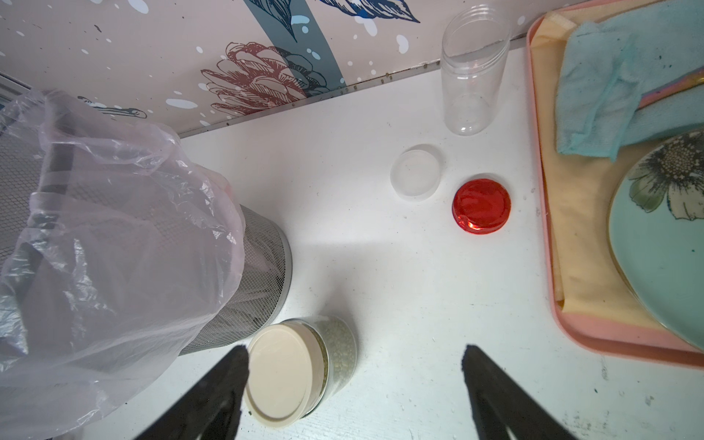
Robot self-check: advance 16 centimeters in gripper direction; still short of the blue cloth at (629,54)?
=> Yes.
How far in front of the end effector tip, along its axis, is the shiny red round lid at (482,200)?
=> The forward offset of the shiny red round lid at (482,200) from the gripper's fingertips along the approach axis is 21.3 centimeters.
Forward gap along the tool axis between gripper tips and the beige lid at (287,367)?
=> Counting only the direction the gripper points, the beige lid at (287,367) is ahead of the jaw tips by 8.2 centimeters.
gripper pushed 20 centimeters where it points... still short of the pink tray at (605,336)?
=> No.
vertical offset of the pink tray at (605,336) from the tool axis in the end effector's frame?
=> In the gripper frame, the vertical correction needed to align with the pink tray at (605,336) is 11.2 centimeters down.
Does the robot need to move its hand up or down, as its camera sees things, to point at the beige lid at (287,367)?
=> Per the wrist feed, pointing the jaws at the beige lid at (287,367) needs a move down.
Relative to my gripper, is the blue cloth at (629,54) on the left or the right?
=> With respect to the fingers, the blue cloth at (629,54) is located on the right.
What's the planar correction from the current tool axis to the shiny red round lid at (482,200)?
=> The sideways and vertical offset from the gripper's axis to the shiny red round lid at (482,200) is 15.3 centimeters right and 2.8 centimeters down.
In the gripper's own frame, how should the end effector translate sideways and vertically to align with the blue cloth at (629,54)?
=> Aligning the claw with the blue cloth at (629,54) in the end effector's frame takes 29.3 centimeters right and 11.6 centimeters up.
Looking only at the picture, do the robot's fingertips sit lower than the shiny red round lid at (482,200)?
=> Yes.
